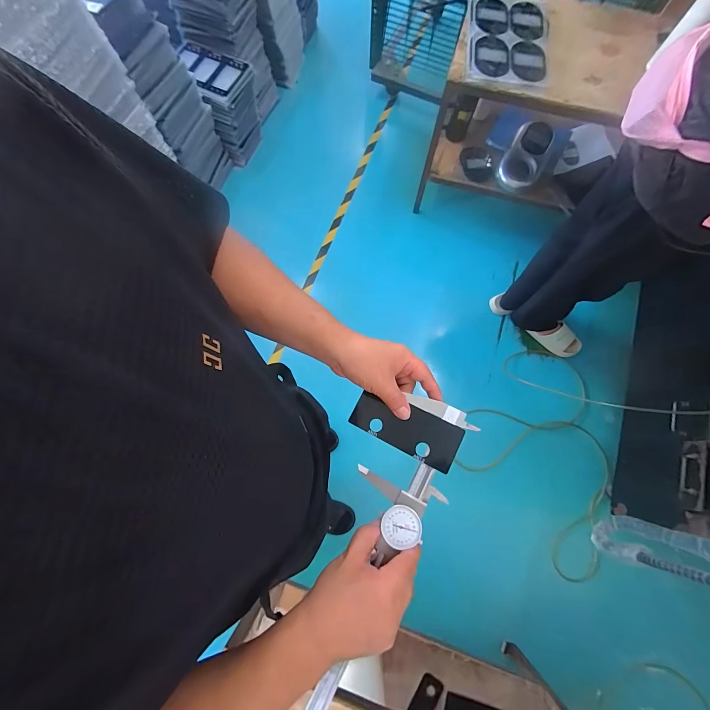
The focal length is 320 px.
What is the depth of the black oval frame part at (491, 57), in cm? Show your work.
Endpoints: (491, 36), (491, 77)
True size ≈ 13.4 cm
Apparent size = 77 − 36 = 41 px
Distance = focal length × true size ÷ apparent size = 320 × 13.4 ÷ 41 = 104.6 cm
